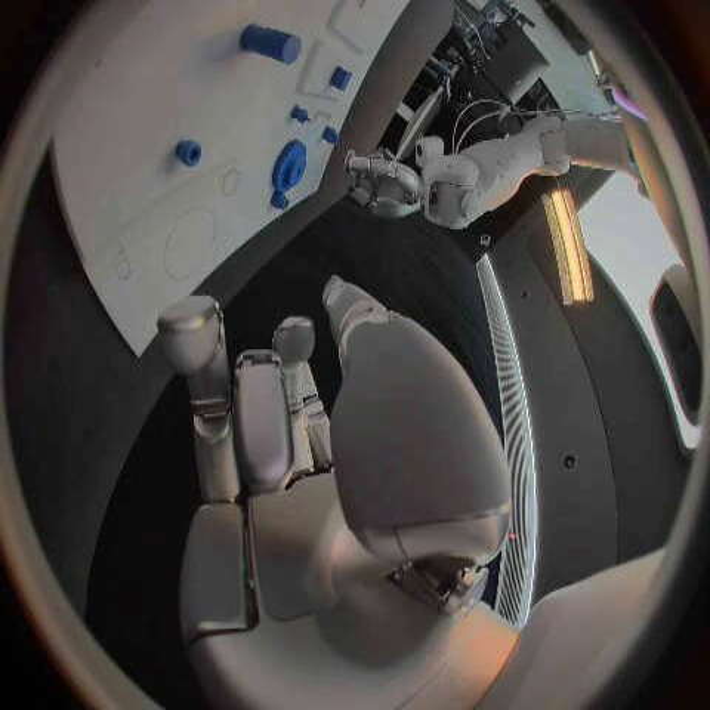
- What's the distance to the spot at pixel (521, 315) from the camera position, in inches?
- 61.1 inches
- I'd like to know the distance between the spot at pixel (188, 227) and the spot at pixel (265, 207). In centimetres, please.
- 13.4 centimetres
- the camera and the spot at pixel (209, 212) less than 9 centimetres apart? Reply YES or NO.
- NO
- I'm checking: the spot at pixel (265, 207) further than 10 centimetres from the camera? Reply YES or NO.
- YES
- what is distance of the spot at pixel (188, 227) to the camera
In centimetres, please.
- 12.7 centimetres
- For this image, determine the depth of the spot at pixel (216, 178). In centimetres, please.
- 12.6 centimetres
